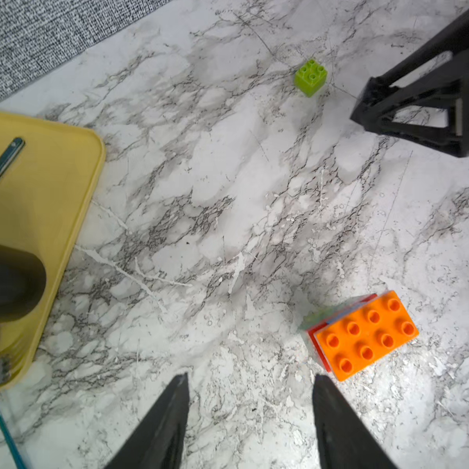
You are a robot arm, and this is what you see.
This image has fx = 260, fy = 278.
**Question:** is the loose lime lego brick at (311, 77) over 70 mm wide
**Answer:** no

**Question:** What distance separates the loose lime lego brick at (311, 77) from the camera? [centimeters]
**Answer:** 33.9 cm

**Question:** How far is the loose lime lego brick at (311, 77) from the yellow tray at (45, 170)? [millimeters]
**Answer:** 358 mm

